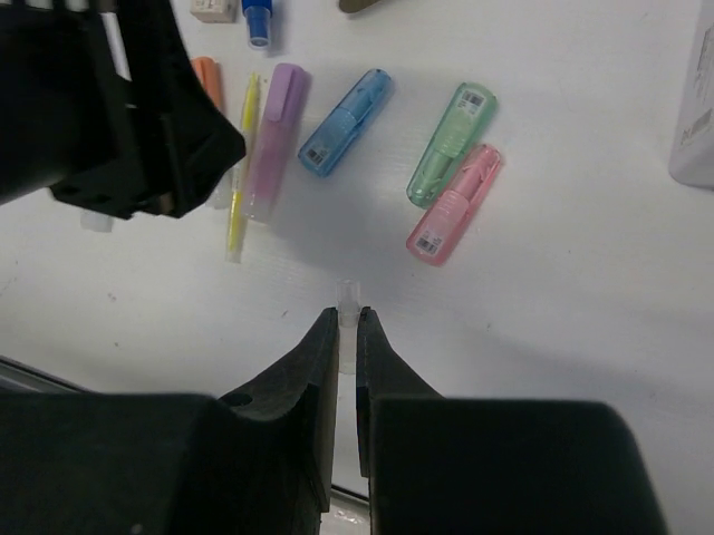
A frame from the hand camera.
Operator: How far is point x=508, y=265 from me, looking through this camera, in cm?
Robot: about 28.0 centimeters
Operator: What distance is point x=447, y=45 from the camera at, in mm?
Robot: about 295 millimeters
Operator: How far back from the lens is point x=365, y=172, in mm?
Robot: about 309 millimeters
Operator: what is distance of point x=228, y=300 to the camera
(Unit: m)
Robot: about 0.337 meters
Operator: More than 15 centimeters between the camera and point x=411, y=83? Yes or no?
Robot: yes
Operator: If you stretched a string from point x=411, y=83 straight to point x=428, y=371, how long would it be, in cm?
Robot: about 19.7 centimeters
